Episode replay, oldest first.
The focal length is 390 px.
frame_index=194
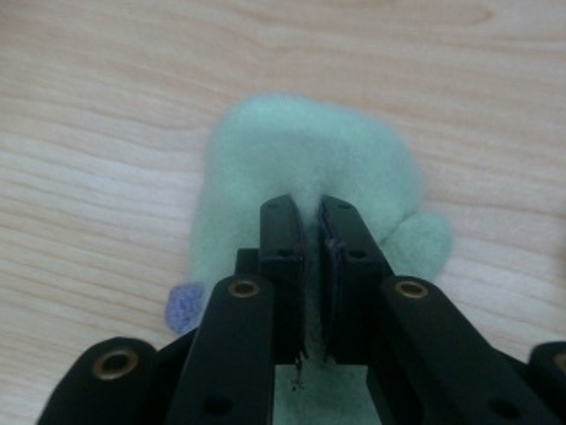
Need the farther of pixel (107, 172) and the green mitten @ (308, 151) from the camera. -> pixel (107, 172)
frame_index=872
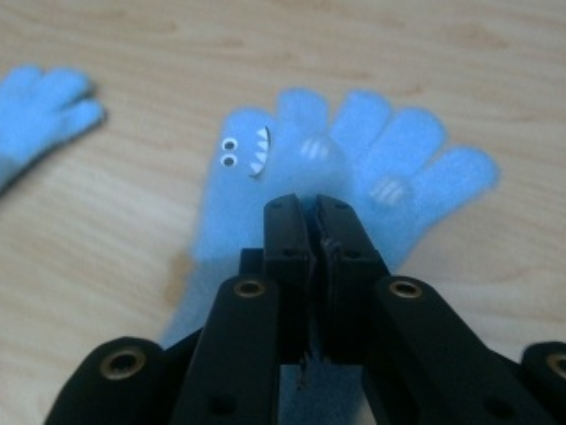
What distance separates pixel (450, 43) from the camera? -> around 259 millimetres
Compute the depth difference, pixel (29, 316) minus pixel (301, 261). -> around 79 millimetres
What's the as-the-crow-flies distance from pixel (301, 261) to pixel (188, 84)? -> around 186 millimetres
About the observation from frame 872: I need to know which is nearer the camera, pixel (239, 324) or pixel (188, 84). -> pixel (239, 324)
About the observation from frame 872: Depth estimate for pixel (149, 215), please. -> around 187 millimetres
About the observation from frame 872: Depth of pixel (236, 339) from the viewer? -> around 61 millimetres
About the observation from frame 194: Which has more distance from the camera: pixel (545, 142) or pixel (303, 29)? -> pixel (303, 29)
